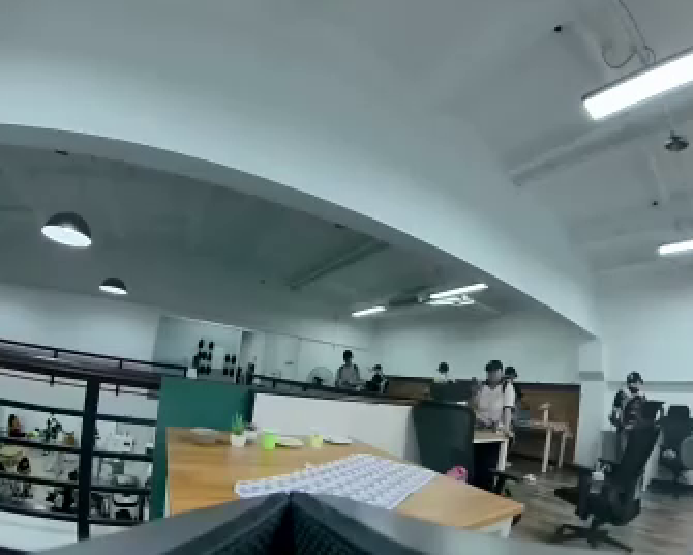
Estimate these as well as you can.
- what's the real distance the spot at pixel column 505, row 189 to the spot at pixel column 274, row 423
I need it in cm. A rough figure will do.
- About 327 centimeters apart.
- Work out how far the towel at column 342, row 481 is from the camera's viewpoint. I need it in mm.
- The towel at column 342, row 481 sits about 825 millimeters away.
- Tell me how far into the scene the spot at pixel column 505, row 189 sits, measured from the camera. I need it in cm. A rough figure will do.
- About 329 centimeters.
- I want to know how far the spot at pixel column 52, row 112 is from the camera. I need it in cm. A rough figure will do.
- It's about 114 centimeters away.
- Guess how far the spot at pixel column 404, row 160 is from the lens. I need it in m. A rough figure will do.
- I'd say 2.44 meters.
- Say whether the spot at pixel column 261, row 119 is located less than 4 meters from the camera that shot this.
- yes
